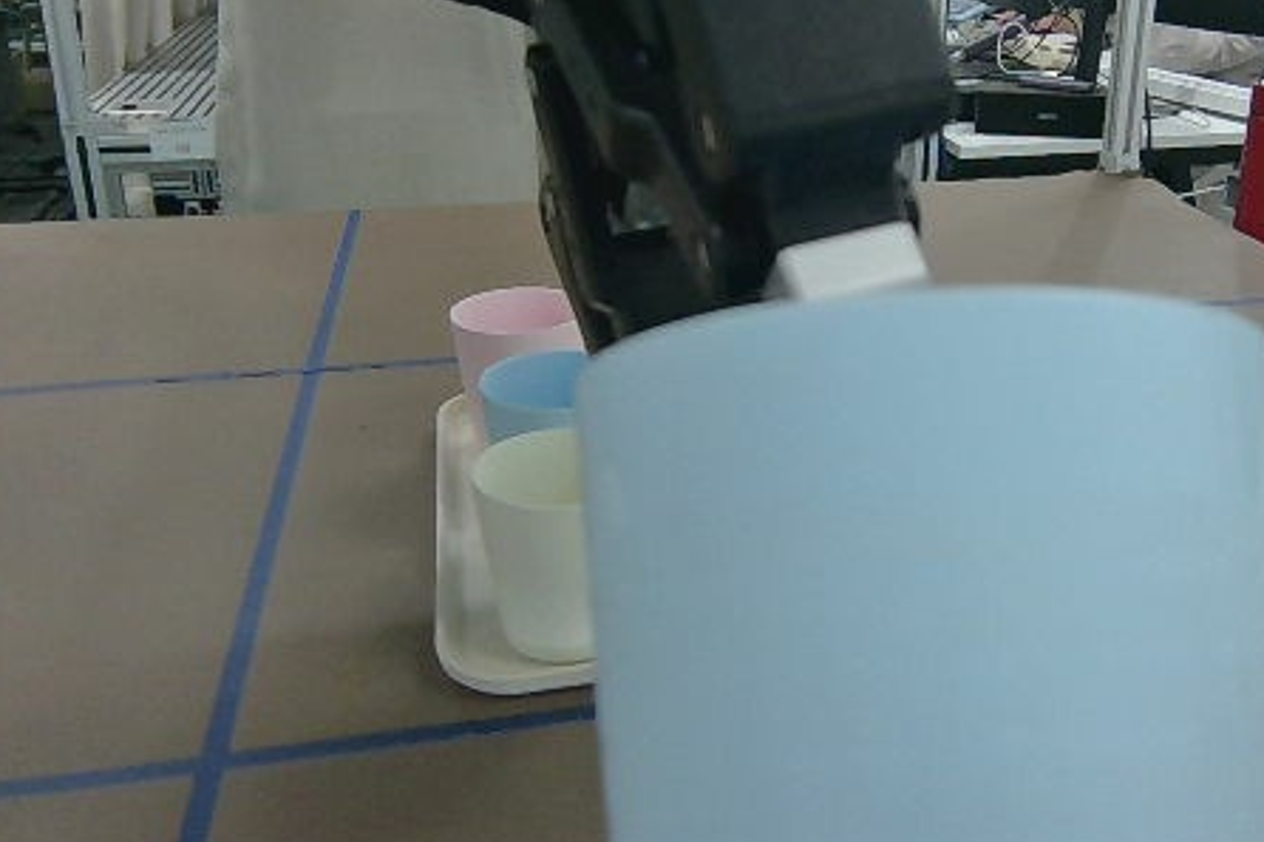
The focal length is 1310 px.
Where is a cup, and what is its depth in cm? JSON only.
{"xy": [525, 480], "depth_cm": 60.0}
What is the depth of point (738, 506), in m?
0.13
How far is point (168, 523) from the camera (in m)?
0.68
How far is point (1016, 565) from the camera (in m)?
0.13
